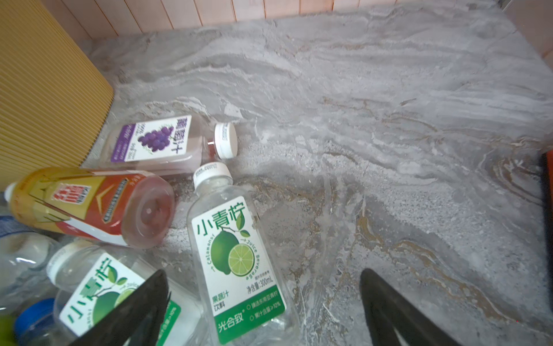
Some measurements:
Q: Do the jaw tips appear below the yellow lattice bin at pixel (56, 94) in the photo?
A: Yes.
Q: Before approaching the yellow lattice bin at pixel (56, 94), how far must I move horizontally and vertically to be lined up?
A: 25.9 centimeters left, 5.8 centimeters up.
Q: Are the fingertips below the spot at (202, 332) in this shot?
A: No.
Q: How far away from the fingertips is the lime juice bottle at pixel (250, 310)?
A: 6.8 centimeters.
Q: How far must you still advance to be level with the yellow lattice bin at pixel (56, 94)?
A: 20.0 centimeters.
